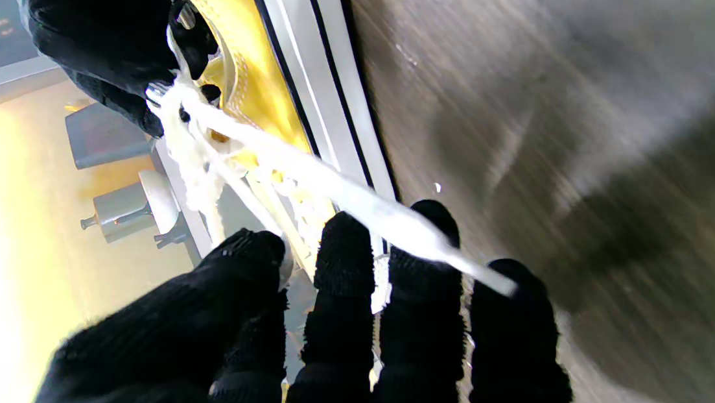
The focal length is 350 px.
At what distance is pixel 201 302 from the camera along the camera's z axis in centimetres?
6.3

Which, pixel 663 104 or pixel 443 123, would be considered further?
pixel 443 123

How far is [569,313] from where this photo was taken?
0.116 m

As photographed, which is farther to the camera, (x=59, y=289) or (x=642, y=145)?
(x=59, y=289)

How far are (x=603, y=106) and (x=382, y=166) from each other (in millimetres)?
101

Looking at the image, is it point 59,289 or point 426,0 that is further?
point 59,289

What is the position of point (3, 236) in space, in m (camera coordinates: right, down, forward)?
(-0.589, 0.057, 0.536)

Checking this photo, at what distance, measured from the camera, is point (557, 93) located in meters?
0.088

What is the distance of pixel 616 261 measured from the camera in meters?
0.092

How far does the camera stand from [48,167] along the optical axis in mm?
601

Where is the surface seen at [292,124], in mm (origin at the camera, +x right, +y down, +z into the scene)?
(-29, -34, 158)

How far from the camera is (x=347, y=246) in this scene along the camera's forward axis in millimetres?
102

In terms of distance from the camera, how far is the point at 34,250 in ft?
1.744

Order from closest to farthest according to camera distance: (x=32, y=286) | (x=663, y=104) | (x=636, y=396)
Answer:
(x=663, y=104), (x=636, y=396), (x=32, y=286)

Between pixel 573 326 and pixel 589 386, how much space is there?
24 mm

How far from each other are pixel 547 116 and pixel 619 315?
0.187 ft

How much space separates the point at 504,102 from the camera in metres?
0.103

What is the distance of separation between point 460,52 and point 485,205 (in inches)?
2.03

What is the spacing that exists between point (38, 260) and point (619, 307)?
0.729 m

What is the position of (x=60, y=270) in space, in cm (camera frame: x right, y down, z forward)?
(-47.7, 11.1, 52.4)

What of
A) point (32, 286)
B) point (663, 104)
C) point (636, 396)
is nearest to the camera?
point (663, 104)

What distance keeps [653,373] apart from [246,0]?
0.573 ft

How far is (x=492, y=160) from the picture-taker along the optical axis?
0.116 metres
